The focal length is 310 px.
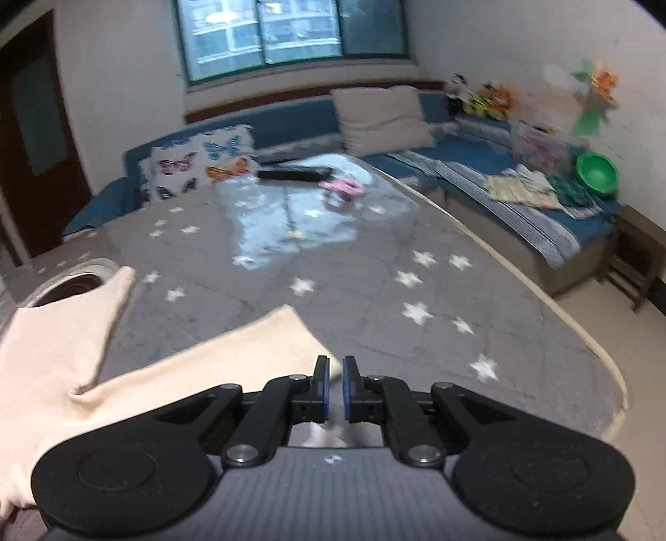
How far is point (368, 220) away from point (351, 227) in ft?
0.086

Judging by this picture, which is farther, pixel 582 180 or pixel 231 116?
pixel 231 116

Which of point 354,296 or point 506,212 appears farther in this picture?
point 506,212

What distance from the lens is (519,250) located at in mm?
1068

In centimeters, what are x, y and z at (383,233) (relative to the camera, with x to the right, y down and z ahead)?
(5.9, -6.6, 35.9)

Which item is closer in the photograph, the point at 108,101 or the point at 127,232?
the point at 127,232

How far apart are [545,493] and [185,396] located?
0.753 feet

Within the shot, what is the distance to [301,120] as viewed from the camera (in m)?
1.710

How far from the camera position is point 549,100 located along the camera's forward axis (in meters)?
1.214

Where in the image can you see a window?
[287,33]

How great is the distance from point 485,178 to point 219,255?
1.338 meters

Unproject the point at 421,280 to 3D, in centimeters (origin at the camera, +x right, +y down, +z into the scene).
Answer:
(8.2, -0.8, 28.4)

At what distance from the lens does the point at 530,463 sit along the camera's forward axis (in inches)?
1.75

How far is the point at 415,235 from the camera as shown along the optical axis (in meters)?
0.347

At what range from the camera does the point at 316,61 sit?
211.3cm

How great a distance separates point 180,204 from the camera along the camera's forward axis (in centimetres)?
54.0

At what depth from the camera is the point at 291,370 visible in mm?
203

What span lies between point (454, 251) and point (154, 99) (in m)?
2.134
